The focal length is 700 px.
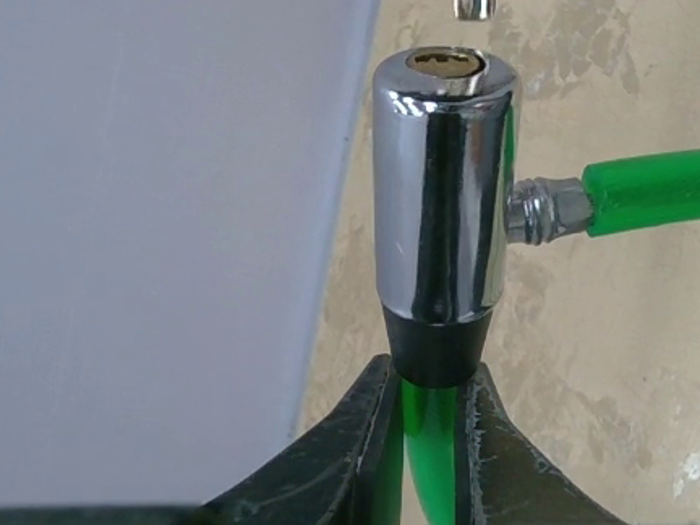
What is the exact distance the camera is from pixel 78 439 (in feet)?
2.326

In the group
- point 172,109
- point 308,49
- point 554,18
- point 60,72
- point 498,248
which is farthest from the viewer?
point 308,49

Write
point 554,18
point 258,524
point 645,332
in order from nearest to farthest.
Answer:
point 258,524 < point 645,332 < point 554,18

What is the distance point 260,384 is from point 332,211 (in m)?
0.210

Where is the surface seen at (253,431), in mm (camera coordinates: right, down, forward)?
(-104, 190, 812)

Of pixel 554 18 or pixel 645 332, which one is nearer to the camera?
pixel 645 332

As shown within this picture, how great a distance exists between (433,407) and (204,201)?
0.626m

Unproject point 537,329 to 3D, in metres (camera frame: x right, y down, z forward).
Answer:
(0.147, 0.053, 0.532)

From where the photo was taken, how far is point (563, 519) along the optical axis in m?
0.071

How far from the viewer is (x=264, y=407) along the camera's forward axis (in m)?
0.815

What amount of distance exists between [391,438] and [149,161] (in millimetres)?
632

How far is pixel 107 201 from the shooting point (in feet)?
2.218

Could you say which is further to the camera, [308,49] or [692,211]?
[308,49]

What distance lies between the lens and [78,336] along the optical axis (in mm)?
688

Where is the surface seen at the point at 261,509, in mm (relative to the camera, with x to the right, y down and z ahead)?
(-9, 25, 74)

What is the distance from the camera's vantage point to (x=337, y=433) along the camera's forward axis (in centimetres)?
10.0

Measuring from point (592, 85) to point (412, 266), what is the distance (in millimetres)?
460

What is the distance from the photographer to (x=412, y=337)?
11.5 cm

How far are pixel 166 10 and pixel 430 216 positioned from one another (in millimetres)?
632

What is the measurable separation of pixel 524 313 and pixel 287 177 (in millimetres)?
330

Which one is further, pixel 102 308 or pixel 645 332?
pixel 102 308

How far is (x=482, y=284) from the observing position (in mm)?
109

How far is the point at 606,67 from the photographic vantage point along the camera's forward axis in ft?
1.637
